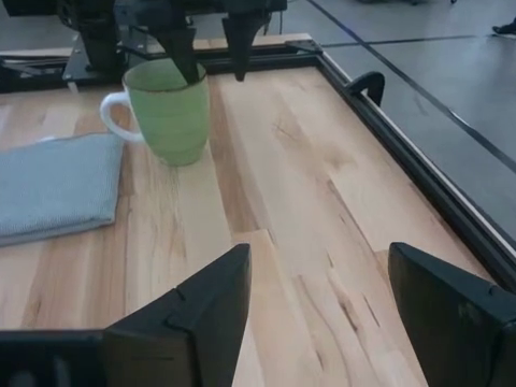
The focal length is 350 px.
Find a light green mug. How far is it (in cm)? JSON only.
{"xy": [168, 102], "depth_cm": 35.5}
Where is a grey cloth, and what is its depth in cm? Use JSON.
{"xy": [41, 194], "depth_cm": 35.6}
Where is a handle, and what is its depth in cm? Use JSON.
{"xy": [117, 98], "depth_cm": 37.7}
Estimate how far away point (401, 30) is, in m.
3.467
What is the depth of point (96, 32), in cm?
52.6
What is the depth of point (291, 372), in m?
0.257
